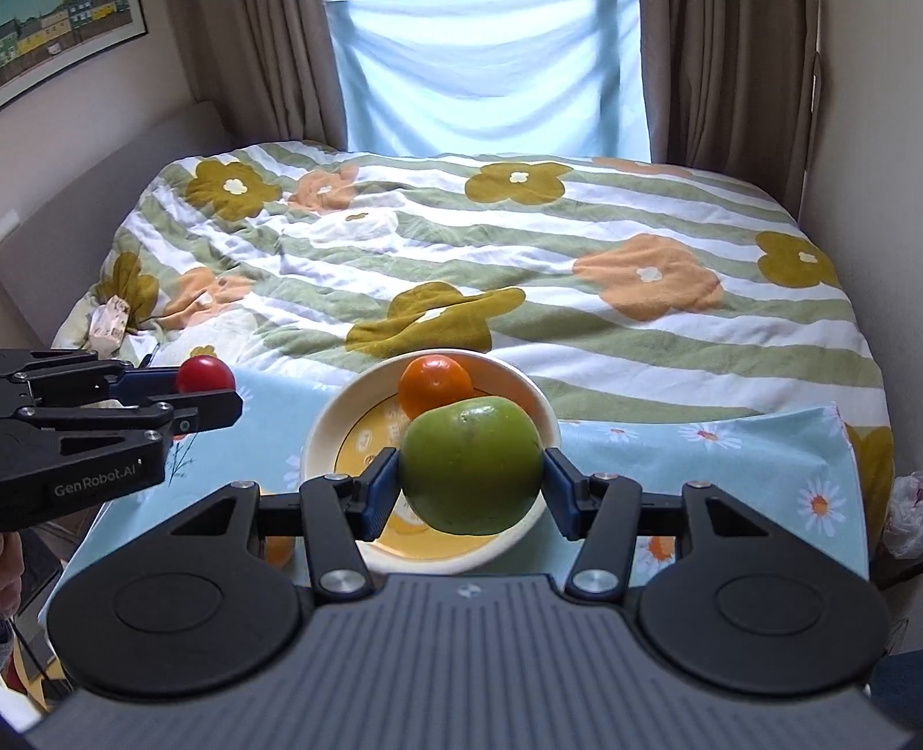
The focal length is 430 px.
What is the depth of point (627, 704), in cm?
3.3
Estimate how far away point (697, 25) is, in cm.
81.8
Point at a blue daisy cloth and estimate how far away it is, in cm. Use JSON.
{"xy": [790, 464], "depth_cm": 28.5}
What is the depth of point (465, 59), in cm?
122.8
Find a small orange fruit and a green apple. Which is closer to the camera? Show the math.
Small orange fruit: pixel (434, 381), depth ≈ 33.0 cm
Green apple: pixel (469, 457), depth ≈ 11.9 cm
Depths: 11.9 < 33.0
Closer to the camera: green apple
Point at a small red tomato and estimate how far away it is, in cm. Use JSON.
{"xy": [200, 373], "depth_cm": 18.0}
